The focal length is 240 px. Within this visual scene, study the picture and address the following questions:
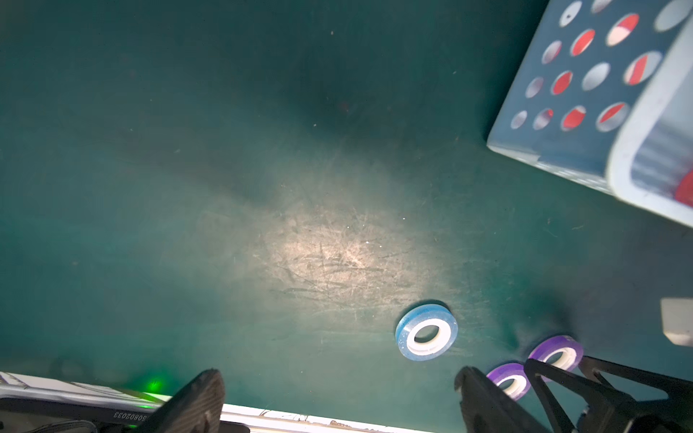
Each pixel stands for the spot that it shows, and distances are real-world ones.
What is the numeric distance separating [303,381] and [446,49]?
0.264 meters

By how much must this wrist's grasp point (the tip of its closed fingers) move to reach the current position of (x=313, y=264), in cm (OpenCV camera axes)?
(-2.2, -2.5, 8.4)

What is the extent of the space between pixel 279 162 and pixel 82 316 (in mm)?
178

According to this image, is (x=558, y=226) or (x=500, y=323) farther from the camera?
(x=500, y=323)

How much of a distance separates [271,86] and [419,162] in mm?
98

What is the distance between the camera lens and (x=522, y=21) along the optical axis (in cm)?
13.3

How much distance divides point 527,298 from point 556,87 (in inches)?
7.01

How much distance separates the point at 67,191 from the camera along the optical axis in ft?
0.457

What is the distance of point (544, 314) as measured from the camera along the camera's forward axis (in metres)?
0.233

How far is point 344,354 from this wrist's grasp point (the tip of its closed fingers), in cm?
13.8

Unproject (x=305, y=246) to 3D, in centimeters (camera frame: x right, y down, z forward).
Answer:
(-2.6, 1.2, 17.2)

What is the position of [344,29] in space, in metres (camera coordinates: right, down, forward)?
(0.001, -0.096, 0.125)

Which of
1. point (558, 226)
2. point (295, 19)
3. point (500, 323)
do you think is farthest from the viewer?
point (500, 323)

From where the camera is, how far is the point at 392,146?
0.497ft

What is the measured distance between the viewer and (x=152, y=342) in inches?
7.45

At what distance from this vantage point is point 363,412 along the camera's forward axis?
262 mm

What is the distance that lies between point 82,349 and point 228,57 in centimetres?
22.7

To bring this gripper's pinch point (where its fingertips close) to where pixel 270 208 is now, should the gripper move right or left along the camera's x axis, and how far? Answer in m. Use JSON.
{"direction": "left", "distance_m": 0.047}

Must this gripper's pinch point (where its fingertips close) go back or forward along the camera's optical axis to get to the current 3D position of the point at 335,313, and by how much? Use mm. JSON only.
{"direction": "forward", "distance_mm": 105}

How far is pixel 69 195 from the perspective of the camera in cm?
14.0

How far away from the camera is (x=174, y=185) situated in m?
0.145

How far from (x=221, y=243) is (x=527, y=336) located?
29.4 cm

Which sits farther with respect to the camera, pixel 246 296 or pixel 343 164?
pixel 246 296

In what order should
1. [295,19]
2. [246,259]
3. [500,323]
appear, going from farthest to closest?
[500,323] → [246,259] → [295,19]

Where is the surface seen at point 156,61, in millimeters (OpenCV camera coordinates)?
(-93, -78, 121)

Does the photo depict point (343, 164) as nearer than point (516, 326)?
Yes

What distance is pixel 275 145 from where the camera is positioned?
143mm
